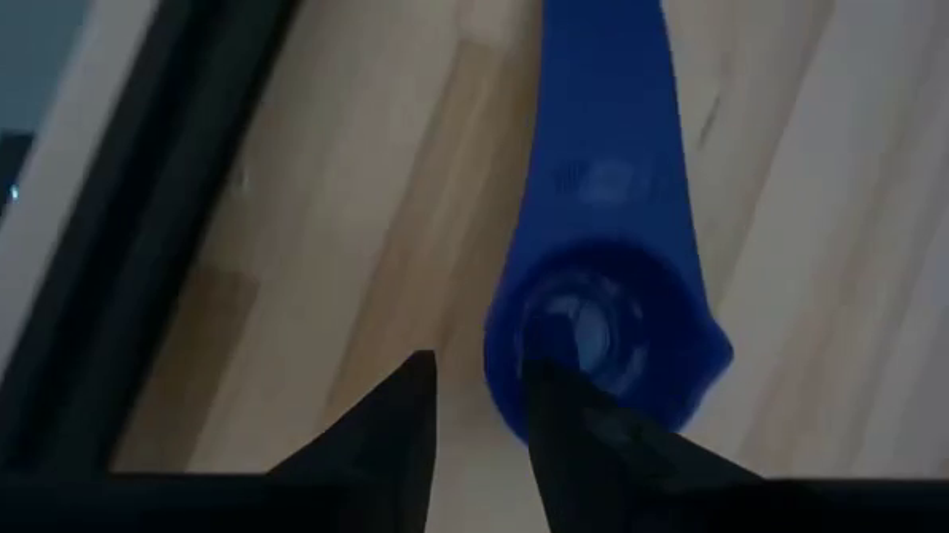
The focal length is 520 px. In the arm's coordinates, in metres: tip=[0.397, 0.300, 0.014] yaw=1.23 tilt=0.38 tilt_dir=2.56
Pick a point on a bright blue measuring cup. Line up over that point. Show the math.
Bright blue measuring cup: pixel (605, 325)
Spot straight below the gripper: (486, 377)
Error right in the image ≈ 0.030 m
Error up in the image ≈ 0.011 m
Image right, in the arm's axes = (cos(yaw), sin(yaw)) = (cos(1.23), sin(1.23)) = (0.334, 0.942)
Image up, in the arm's axes = (-sin(yaw), cos(yaw)) = (-0.942, 0.334)
Move = error right × image right + error up × image up = 0.030 × (0.334, 0.942) + 0.011 × (-0.942, 0.334) = (0.000, 0.032) m
New position = tip + move = (0.397, 0.300) + (0.000, 0.032) = (0.397, 0.332) m
Distance to move = √(0.000² + 0.032²) = 0.032 m
Lined up before the move (within 0.02 m)? 0.032 ≥ 0.02, so no
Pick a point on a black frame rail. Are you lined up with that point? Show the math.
Black frame rail: pixel (169, 239)
Spot straight below the gripper: (486, 377)
Error right in the image ≈ -0.069 m
Error up in the image ≈ 0.031 m
Image right, in the arm's axes = (cos(yaw), sin(yaw)) = (cos(1.23), sin(1.23)) = (0.334, 0.942)
Image up, in the arm's axes = (-sin(yaw), cos(yaw)) = (-0.942, 0.334)
Move = error right × image right + error up × image up = -0.069 × (0.334, 0.942) + 0.031 × (-0.942, 0.334) = (-0.052, -0.055) m
New position = tip + move = (0.397, 0.300) + (-0.052, -0.055) = (0.345, 0.245) m
Distance to move = √((-0.052)² + (-0.055)²) = 0.076 m
Lined up (within 0.02 m)? 0.076 ≥ 0.02, so no
